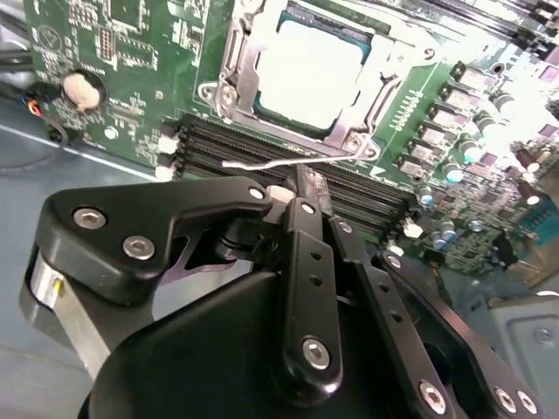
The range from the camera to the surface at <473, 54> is 155 mm.
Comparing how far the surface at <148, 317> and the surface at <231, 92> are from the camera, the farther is the surface at <231, 92>.
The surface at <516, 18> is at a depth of 142 mm.
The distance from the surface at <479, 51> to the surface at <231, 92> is 118 mm.
